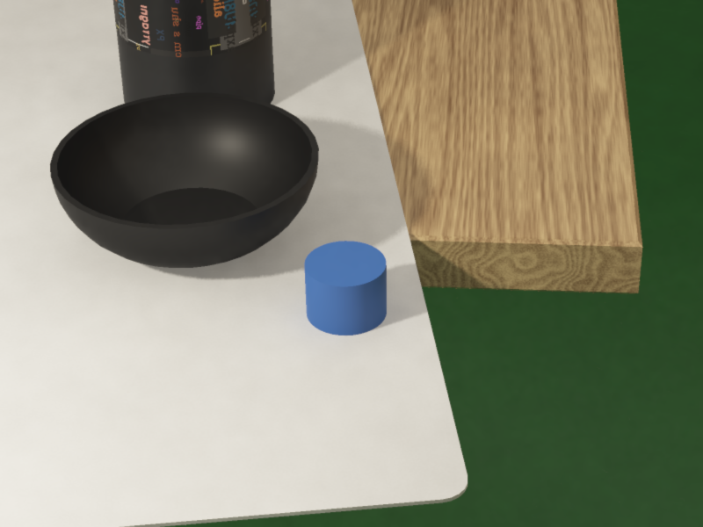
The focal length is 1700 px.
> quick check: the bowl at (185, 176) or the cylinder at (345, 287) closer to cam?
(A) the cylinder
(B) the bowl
(A) the cylinder
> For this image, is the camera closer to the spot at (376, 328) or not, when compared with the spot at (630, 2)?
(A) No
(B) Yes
(B) Yes
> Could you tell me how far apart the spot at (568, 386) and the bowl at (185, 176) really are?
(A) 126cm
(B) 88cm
(A) 126cm
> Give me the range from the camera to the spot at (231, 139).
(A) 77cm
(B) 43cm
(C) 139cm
(A) 77cm
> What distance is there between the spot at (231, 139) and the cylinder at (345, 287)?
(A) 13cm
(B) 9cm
(A) 13cm
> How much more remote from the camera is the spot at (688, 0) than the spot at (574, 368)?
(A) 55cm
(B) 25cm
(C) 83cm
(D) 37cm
(C) 83cm
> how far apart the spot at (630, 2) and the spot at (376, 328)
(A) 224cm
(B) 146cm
(A) 224cm
